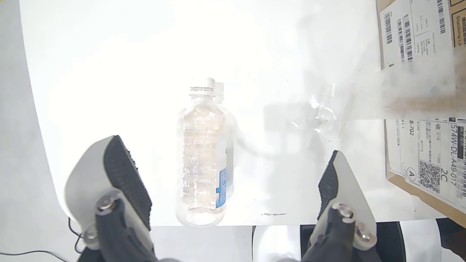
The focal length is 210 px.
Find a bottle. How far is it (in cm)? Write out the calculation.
Position in the image: (202, 135)
Edges: (200, 226), (203, 80)
Size in the image = sqrt((203 - 200)**2 + (226 - 80)**2) = 146 px
True size ~ 17.2 cm
Depth = focal length * true size / size in the image = 210 * 17.2 / 146 = 24.7 cm
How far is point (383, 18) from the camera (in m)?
0.223
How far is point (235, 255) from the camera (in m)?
1.068
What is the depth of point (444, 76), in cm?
15.7
